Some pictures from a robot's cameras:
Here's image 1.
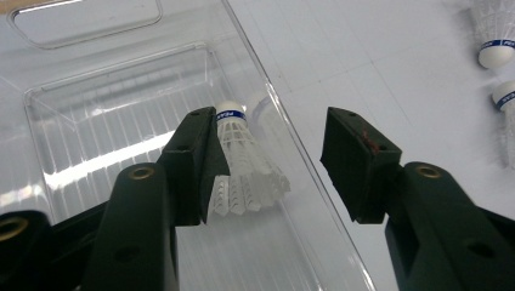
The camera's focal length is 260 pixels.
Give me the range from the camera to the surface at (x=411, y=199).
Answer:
7.1 centimetres
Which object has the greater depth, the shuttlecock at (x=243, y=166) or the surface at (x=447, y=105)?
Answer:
the surface at (x=447, y=105)
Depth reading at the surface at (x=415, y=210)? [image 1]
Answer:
6.8 centimetres
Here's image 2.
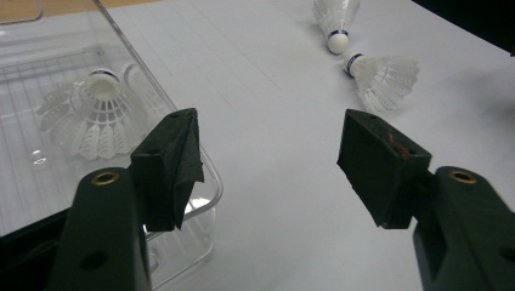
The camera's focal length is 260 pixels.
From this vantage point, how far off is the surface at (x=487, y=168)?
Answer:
26.0 centimetres
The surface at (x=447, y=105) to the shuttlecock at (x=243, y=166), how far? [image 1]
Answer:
22.0 centimetres
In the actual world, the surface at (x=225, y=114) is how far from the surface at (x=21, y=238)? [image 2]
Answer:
19.7 centimetres
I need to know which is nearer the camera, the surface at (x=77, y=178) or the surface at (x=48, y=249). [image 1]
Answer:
the surface at (x=48, y=249)
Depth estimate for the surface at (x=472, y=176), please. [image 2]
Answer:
7.3 centimetres
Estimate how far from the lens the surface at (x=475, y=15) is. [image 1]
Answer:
27.4 centimetres
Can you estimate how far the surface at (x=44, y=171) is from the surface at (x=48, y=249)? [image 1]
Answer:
16.3 centimetres
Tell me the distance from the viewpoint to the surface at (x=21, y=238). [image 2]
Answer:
6.1 centimetres
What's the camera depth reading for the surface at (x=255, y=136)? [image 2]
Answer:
23.8 centimetres
